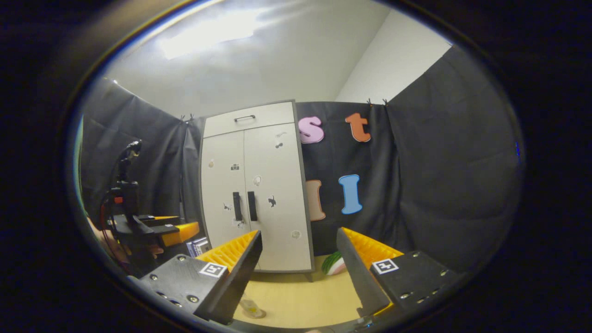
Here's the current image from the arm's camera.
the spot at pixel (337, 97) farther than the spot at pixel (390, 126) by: 121.4 centimetres
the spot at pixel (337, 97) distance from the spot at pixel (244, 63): 166.1 centimetres
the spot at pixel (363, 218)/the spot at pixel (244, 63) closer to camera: the spot at pixel (363, 218)
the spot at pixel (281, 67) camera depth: 161.6 centimetres
